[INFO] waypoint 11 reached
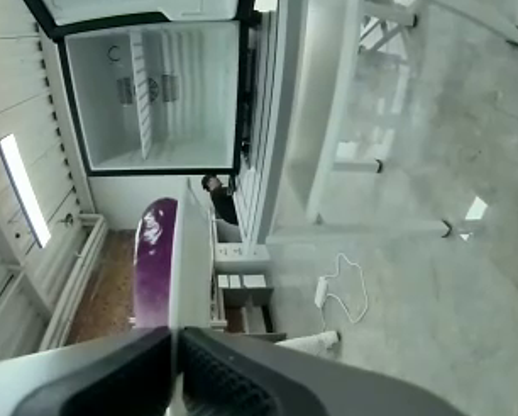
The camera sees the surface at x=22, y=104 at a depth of 1.94 m.
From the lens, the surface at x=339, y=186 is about 1.75 m away.
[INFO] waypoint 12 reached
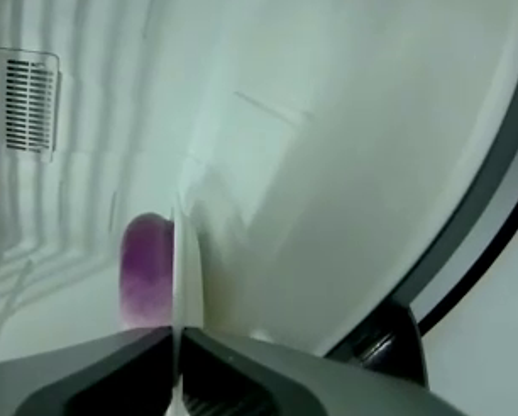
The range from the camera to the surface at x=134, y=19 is 0.16 m.
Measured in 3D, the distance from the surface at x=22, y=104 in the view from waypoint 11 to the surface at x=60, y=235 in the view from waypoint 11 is 1.86 m.
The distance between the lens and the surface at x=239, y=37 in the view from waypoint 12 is 0.18 m.
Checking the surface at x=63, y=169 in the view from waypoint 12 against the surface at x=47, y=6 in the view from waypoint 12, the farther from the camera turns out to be the surface at x=63, y=169 in the view from waypoint 12.
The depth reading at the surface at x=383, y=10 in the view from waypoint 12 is 0.08 m.
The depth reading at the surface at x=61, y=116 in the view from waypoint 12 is 0.18 m.
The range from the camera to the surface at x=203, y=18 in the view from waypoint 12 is 0.18 m.
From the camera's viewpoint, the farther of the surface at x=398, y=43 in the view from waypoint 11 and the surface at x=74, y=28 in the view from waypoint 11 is the surface at x=398, y=43 in the view from waypoint 11.
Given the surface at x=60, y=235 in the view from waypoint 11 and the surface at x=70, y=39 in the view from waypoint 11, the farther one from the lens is the surface at x=60, y=235 in the view from waypoint 11.
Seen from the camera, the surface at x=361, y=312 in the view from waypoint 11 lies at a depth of 1.47 m.
